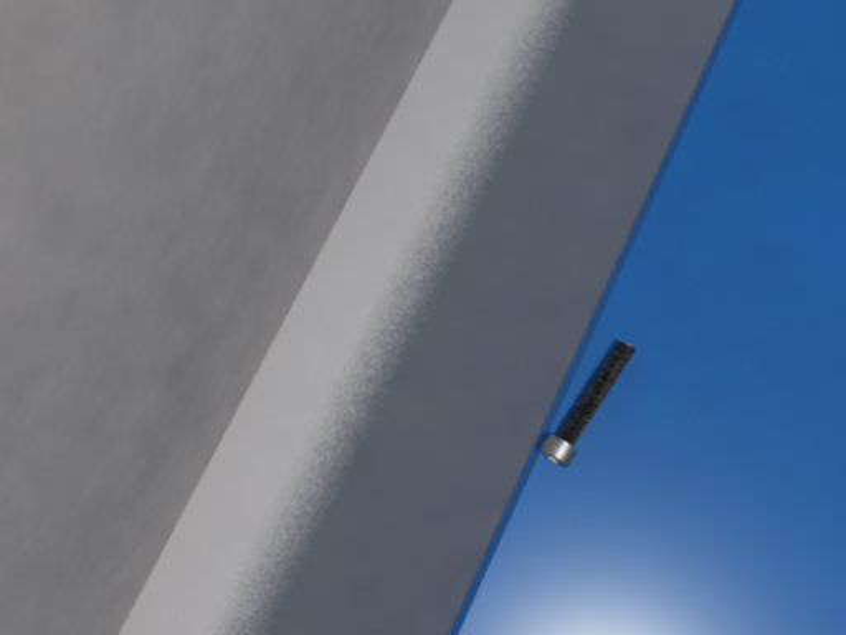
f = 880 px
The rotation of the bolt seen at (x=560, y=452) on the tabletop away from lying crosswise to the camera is 55 degrees.
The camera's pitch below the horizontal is 76 degrees.
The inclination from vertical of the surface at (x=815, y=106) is 90 degrees.
